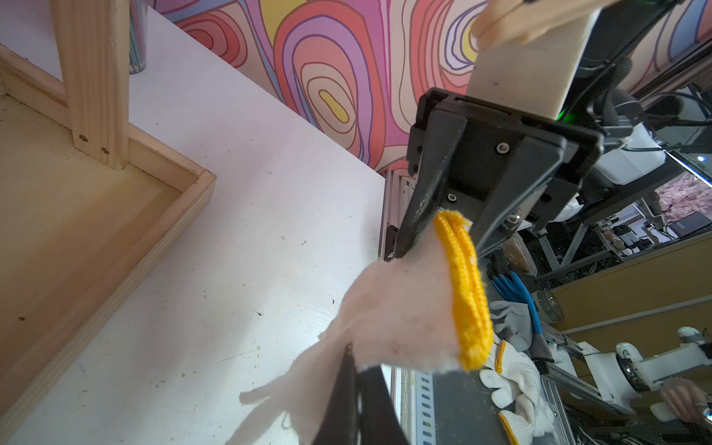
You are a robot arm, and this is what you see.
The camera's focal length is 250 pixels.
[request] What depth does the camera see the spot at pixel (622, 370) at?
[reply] About 27.9 in
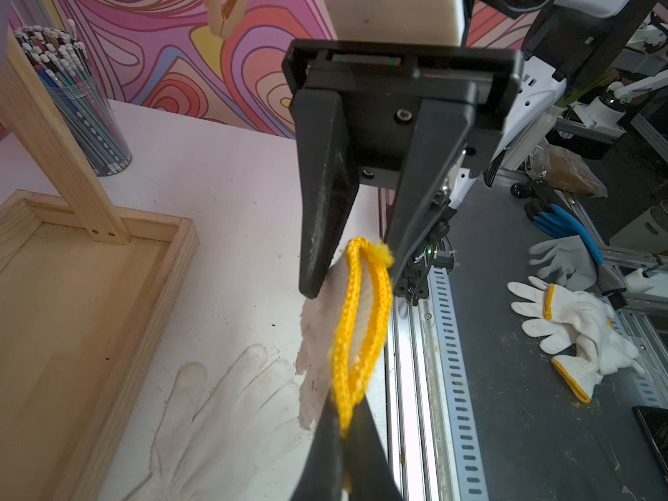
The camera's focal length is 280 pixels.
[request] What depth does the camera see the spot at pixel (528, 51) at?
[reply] About 13.9 in
